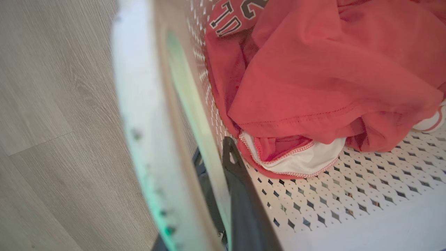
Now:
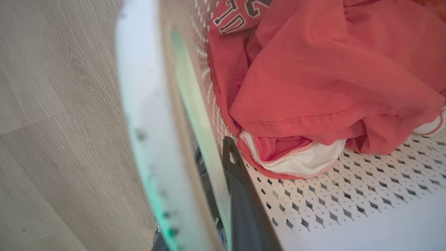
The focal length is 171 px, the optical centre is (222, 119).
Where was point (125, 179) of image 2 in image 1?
[131, 194]
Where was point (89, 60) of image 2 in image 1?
[92, 81]
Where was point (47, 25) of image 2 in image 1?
[52, 50]
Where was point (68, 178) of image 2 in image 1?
[75, 194]
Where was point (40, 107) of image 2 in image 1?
[47, 127]
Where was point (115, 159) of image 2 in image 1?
[120, 175]
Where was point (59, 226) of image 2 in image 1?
[67, 242]
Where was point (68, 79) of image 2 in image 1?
[74, 100]
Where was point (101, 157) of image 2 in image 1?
[106, 173]
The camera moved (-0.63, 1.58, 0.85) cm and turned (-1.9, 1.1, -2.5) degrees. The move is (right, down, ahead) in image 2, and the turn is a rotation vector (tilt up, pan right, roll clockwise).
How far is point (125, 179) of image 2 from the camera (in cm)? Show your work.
Same point in image 1: (131, 194)
Lens distortion: small
With the camera's turn undone = (131, 194) rotated by (1.9, -1.1, 2.5) degrees = (125, 184)
Disparity in y = 184 - 179 = 5 px, too small to triangulate
Depth by eye ≈ 42.6 cm
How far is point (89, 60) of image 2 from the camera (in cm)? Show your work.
Same point in image 1: (92, 81)
Lens distortion: small
With the camera's turn undone = (92, 81) rotated by (1.9, -1.1, 2.5) degrees = (88, 69)
Disparity in y = 69 - 60 = 9 px, too small to triangulate
Depth by eye ≈ 33.6 cm
